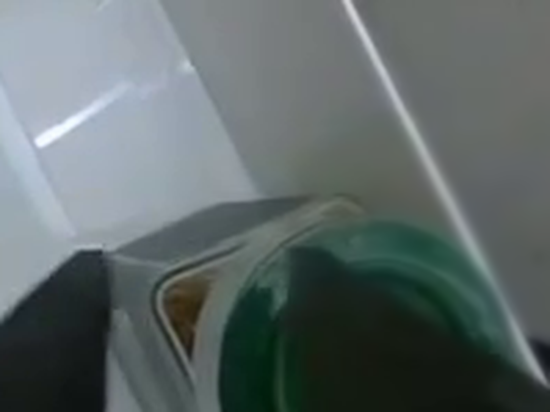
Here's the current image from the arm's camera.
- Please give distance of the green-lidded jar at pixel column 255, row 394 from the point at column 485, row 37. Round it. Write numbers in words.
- one hundred fifteen centimetres
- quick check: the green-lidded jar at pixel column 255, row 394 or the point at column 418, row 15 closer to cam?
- the green-lidded jar at pixel column 255, row 394
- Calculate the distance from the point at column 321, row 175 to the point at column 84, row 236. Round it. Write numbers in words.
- six centimetres
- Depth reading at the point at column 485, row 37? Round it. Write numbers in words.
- one hundred twenty-two centimetres
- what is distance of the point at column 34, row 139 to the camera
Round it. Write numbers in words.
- twenty-two centimetres
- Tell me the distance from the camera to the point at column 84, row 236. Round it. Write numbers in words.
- twenty-two centimetres
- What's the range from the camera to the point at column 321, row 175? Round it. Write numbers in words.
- twenty centimetres
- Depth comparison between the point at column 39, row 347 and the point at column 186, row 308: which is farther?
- the point at column 186, row 308
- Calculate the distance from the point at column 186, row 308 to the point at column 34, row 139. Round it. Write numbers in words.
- nine centimetres
